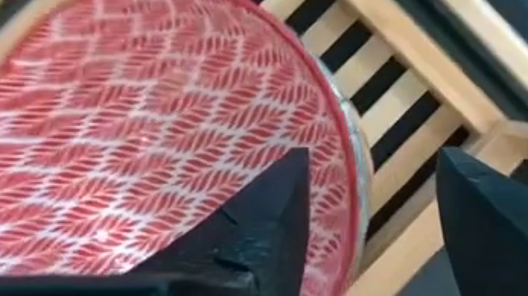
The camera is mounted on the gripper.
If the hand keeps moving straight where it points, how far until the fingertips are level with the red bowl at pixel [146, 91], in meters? 0.048 m
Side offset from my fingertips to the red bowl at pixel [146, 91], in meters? left by 0.070 m
